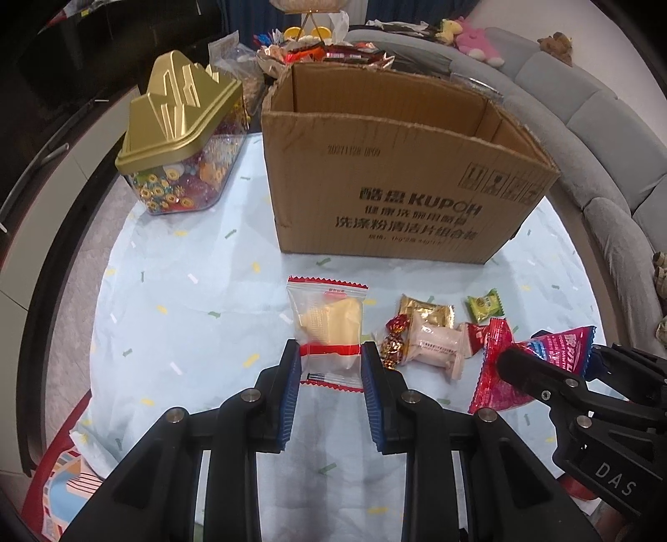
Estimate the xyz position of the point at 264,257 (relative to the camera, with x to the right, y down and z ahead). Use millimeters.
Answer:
(-67, -27, 254)

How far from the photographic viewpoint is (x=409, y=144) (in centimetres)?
13.7

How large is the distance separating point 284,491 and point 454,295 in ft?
0.804

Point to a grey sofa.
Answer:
(583, 137)

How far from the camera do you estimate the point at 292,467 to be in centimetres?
16.7

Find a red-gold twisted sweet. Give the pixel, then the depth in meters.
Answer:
(394, 337), 0.209 meters

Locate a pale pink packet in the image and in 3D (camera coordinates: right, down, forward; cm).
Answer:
(435,350), at (8.7, 5.5, 19.3)

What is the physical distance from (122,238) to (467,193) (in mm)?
398

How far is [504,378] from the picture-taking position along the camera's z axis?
0.344 feet

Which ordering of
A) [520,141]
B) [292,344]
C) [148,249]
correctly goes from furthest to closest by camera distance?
[148,249]
[520,141]
[292,344]

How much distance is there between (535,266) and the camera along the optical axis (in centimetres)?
26.9

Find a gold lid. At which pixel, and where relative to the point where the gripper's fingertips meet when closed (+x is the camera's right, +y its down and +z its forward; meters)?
(179,137), offset (-0.153, -0.183, 0.065)

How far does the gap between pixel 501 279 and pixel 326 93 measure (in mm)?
290

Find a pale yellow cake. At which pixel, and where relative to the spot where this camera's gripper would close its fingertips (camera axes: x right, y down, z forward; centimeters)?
(327, 321), offset (-0.1, -1.7, -0.8)

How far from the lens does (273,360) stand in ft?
0.684

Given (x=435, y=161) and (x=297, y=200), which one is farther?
(x=297, y=200)

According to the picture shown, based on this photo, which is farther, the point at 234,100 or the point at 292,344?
the point at 234,100

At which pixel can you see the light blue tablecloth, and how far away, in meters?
(175, 300), 0.228 meters

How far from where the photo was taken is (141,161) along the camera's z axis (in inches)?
7.78

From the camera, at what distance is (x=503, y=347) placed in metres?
0.120

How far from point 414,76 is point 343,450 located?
364 millimetres

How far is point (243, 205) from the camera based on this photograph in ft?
0.944

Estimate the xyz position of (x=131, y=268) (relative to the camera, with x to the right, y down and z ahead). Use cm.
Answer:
(-23.9, -1.8, 24.1)
